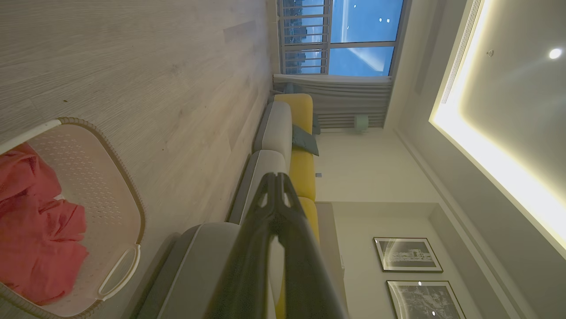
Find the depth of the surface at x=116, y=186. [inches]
~17 in.
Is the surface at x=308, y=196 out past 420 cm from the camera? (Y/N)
N.
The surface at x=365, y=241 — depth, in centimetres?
~267 cm.
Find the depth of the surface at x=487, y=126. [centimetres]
~267 cm.
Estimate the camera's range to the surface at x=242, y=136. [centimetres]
~187 cm.
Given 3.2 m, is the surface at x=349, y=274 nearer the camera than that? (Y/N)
Y.
